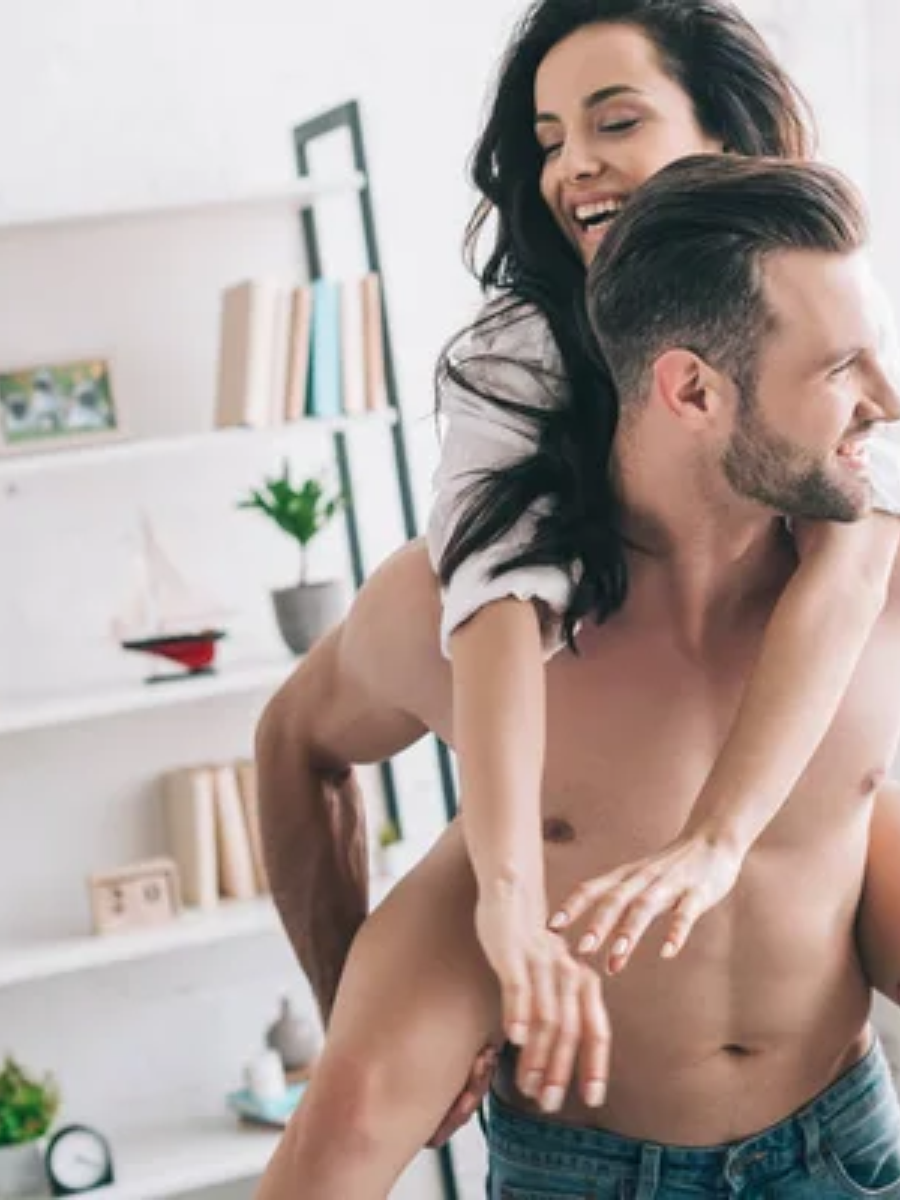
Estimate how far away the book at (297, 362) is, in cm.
308.8
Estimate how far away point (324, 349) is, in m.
3.094
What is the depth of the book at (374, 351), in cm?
310.5
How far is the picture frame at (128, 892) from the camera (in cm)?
309.8
